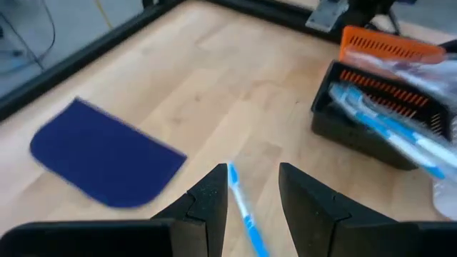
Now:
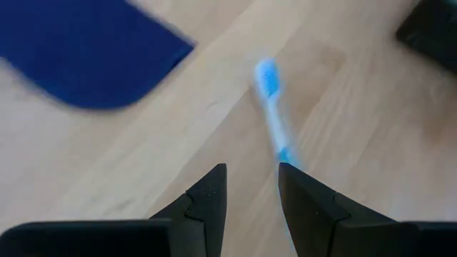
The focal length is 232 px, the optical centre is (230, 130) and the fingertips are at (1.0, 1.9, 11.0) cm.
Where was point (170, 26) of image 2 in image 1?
[169, 147]
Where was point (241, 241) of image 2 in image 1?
out of view
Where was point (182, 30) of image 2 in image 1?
[177, 148]
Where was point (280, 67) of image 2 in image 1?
[238, 165]
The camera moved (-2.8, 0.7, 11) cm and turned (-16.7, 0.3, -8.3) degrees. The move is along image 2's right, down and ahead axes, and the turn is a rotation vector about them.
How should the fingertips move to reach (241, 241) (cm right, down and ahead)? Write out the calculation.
Same point in image 1: out of view, so can't triangulate
Depth by eye ≈ 14.0 cm
Right of the camera = (x − centre x) × depth ÷ focal length = (241 − 230) × 14.0 ÷ 232 = 0.7 cm
Down from the camera = (y − centre y) × depth ÷ focal length = (241 − 130) × 14.0 ÷ 232 = 6.7 cm
Offset = (right, down, depth) − fingertips = (0.7, 6.7, 14.0) − (1.0, 1.9, 11.0) = (-0.3, 4.8, 3.0) cm
Between the fingers? no
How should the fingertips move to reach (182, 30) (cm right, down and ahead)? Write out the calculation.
Same point in image 1: (177, 148)
Lens distortion: small
Without the rotation = (177, 148) rotated by (16.7, -0.3, 8.3) degrees = (177, 72)
Shift in y = 72 − 30 = 42 px
Pixels from centre = 72 − 130 = -58 px
Depth = (focal length × move down − pixels from centre × move ahead) ÷ shift = (232 × 0.7 − (-58) × 11) ÷ 42 = (162.4 − (-638)) ÷ 42 = 800.4 ÷ 42 = 19.1 cm
Right of the camera = (x − centre x) × depth ÷ focal length = (182 − 230) × 19.1 ÷ 232 = -4.0 cm
Down from the camera = (y − centre y) × depth ÷ focal length = (30 − 130) × 19.1 ÷ 232 = -8.2 cm
Offset = (right, down, depth) − fingertips = (-4.0, -8.2, 19.1) − (1.0, 1.9, 11.0) = (-5.0, -10.1, 8.1) cm
Between the fingers? no
